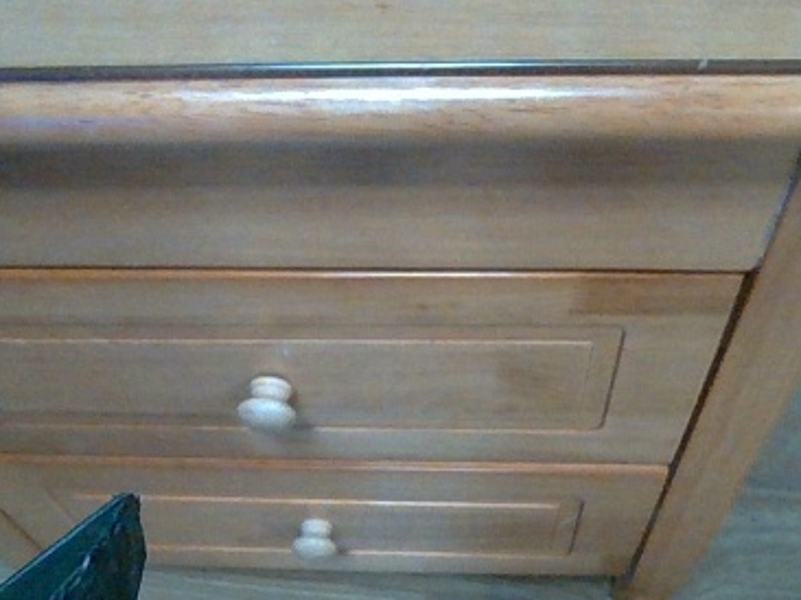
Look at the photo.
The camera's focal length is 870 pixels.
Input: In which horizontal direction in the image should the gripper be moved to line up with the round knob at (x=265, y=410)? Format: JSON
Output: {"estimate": "left"}
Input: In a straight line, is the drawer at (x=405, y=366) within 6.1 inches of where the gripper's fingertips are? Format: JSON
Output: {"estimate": false}
